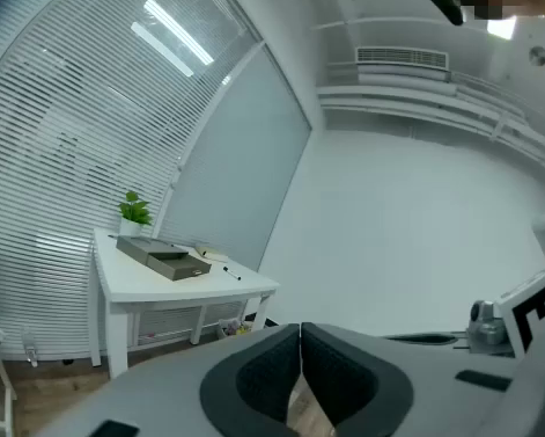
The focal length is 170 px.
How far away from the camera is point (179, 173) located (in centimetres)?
95.5

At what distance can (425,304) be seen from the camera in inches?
42.08

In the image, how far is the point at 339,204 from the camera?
5.536 feet

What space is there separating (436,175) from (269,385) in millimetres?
2225

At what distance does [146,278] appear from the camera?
1.439 feet

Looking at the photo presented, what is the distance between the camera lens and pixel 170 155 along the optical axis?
2.975ft

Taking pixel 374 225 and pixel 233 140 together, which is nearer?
pixel 233 140

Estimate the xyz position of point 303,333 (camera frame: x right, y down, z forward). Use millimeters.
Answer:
(17, 70, 91)

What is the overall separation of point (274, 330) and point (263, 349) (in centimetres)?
2.3

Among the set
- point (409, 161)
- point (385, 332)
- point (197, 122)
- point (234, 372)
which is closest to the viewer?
point (234, 372)

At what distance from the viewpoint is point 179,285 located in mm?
486

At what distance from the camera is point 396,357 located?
0.157 feet

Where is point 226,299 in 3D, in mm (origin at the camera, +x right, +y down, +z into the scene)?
(-182, 299, 611)

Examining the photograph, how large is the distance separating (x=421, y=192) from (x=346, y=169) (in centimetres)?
83.1

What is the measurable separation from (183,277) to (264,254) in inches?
51.11

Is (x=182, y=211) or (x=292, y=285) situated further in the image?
(x=292, y=285)

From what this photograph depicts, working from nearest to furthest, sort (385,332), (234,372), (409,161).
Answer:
(234,372) < (385,332) < (409,161)

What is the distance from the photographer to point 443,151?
1.398 meters

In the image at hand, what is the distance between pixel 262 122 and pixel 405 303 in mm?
1993

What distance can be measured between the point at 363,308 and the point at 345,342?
163.2cm

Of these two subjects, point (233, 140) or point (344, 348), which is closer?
point (344, 348)

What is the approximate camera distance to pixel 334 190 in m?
1.754

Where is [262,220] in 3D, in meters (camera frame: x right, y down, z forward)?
(-0.100, 0.021, 1.675)
